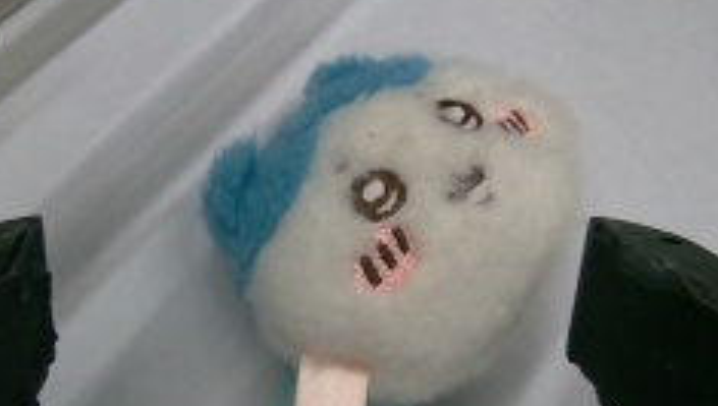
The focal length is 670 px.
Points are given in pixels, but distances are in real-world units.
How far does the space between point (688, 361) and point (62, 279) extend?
9.8 cm

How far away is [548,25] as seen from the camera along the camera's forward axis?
0.567 feet

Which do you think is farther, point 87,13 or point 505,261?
point 87,13

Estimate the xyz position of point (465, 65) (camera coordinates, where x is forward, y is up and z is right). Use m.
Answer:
(0.120, 0.024, 0.018)

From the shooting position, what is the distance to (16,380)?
0.077 metres

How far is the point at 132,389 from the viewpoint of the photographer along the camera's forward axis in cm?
10.8

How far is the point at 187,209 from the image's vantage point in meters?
0.127

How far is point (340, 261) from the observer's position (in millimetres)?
96

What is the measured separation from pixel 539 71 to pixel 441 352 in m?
0.091

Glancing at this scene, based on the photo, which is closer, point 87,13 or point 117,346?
point 117,346

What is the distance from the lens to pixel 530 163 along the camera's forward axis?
0.108 meters

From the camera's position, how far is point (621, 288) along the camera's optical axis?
0.088 meters

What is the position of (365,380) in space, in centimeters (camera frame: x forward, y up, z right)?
(9.6, -2.6, 0.1)

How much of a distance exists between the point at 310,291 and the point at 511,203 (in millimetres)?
33

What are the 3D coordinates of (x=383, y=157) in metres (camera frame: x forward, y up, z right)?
(0.102, 0.007, 0.003)

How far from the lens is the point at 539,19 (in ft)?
0.568

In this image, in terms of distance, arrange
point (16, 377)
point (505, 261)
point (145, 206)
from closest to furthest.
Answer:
1. point (16, 377)
2. point (505, 261)
3. point (145, 206)

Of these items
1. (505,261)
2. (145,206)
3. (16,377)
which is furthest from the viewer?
(145,206)

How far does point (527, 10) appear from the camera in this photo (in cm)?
17.4

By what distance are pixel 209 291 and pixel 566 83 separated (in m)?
0.098

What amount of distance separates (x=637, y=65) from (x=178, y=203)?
0.116 metres

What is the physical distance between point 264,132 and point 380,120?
0.041m

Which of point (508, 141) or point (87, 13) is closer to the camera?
point (508, 141)
